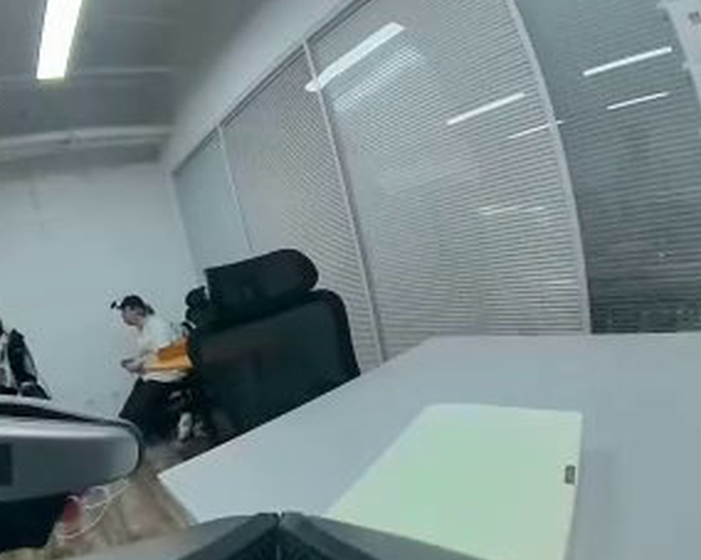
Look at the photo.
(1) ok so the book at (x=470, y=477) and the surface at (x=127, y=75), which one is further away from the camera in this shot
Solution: The surface at (x=127, y=75), by depth.
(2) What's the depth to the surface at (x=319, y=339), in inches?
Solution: About 41.8 in from the camera.
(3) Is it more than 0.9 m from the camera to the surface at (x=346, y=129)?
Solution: Yes.
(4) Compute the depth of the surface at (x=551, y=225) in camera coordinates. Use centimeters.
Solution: Estimated at 140.5 cm.
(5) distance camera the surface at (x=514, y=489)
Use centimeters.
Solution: Close to 34.1 cm.
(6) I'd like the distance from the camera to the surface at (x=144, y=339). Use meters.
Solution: It's about 2.397 m away.
